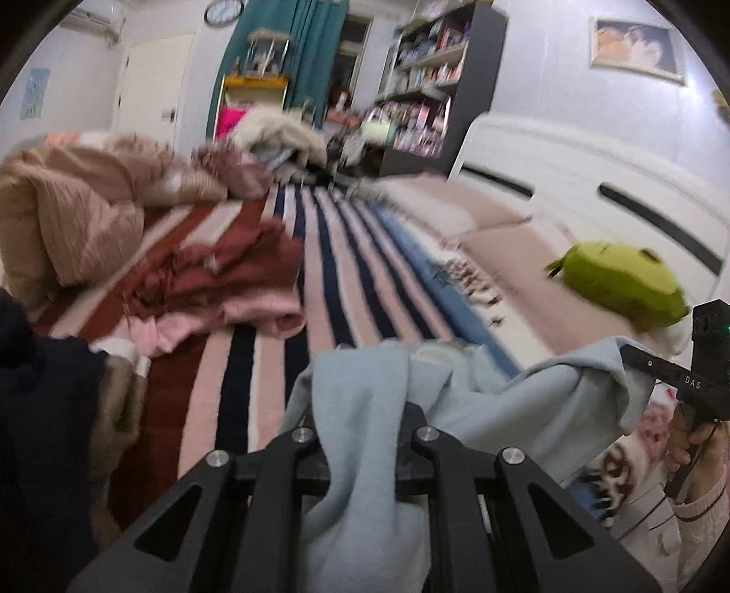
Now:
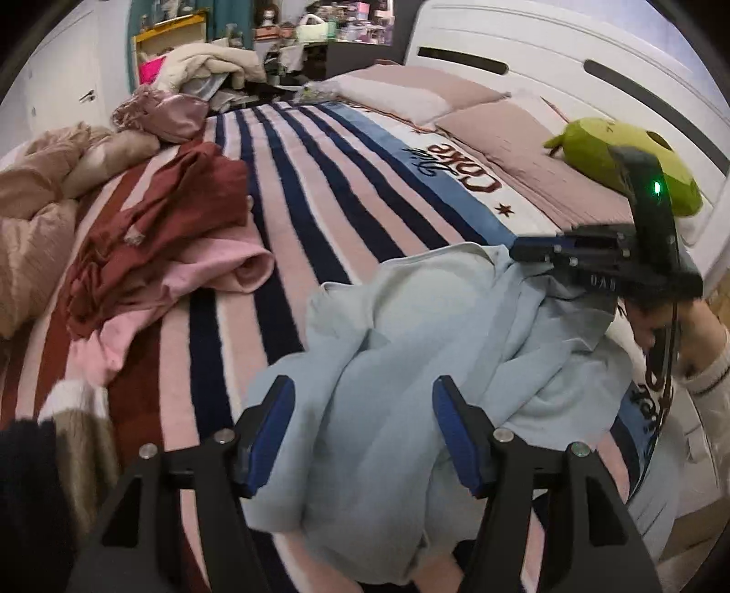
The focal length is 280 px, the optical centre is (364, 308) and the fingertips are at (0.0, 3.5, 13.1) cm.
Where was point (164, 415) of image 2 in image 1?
[194, 394]
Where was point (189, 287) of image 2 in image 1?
[239, 318]
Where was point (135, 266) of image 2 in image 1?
[207, 287]
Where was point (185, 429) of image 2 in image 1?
[209, 408]
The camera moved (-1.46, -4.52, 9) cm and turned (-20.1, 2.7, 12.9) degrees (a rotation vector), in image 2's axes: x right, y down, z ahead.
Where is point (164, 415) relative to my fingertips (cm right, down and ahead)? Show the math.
In image 1: (194, 394)
Lens distortion: noticeable, but triangulation still works here
With the camera's turn undone = (194, 394) rotated by (20.1, -2.7, -12.9) degrees = (199, 330)
Shift in y = 330 - 415 = -85 px
Pixels from centre = 330 - 308 = 22 px
Depth = (focal length * move down - pixels from centre * move ahead) / shift = (280 * (-4.52) - 22 * 9) / (-85) = (-1265.6 - 198) / (-85) = -1463.6 / (-85) = 17.2 cm
Right of the camera ~ -16.3 cm
Down from the camera ~ 8.6 cm
From the fingertips = (right, down, depth) - fingertips = (-16.3, 8.6, 17.2) - (0.0, 3.5, 13.1) = (-16.3, 5.1, 4.1) cm
Between the fingers? no
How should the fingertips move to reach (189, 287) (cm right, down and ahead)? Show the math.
In image 1: (239, 318)
Lens distortion: too large to triangulate
Depth ~ 22.4 cm
Right of the camera ~ -16.4 cm
Down from the camera ~ -2.0 cm
From the fingertips = (right, down, depth) - fingertips = (-16.4, -2.0, 22.4) - (0.0, 3.5, 13.1) = (-16.4, -5.5, 9.3) cm
Between the fingers? no
